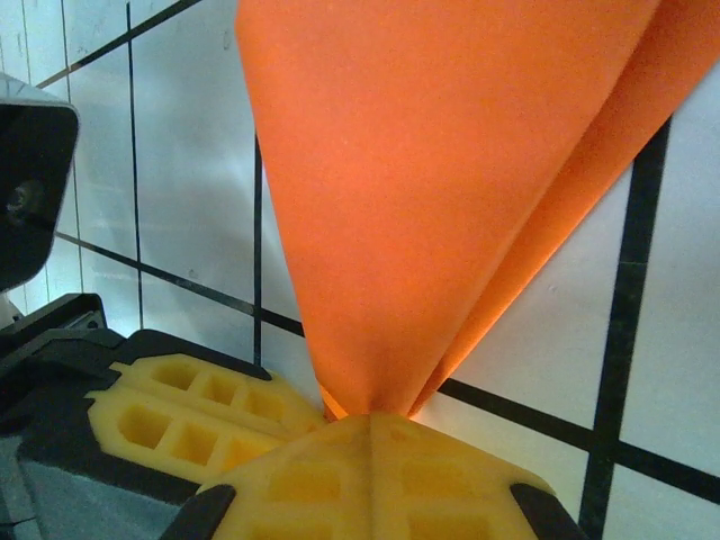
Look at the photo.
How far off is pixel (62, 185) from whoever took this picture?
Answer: 4.2 in
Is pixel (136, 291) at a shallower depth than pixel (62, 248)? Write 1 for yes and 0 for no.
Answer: 1
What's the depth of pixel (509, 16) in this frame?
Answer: 2.5 in
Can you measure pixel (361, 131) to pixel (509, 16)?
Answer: 1.2 in
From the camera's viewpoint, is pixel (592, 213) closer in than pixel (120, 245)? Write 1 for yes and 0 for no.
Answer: 1
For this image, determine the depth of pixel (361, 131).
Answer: 3.3 in
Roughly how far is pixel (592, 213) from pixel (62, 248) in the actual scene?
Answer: 13.4 in
